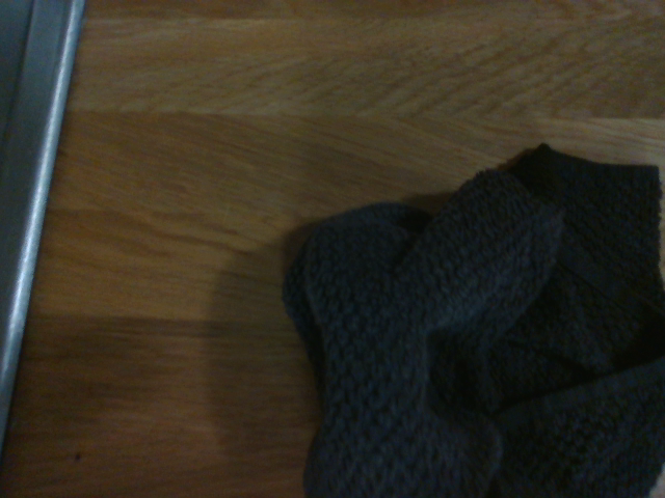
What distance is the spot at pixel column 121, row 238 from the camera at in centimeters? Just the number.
30.4
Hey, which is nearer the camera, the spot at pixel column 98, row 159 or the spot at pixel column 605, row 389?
spot at pixel column 605, row 389
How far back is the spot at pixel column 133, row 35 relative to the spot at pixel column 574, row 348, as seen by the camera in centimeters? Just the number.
7.4
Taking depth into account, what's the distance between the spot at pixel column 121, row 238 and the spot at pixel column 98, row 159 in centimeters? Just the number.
4.3
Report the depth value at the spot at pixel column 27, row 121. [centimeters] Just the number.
30.9
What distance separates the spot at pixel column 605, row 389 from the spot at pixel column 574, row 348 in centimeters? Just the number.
1.9
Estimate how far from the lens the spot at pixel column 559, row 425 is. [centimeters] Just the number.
23.9
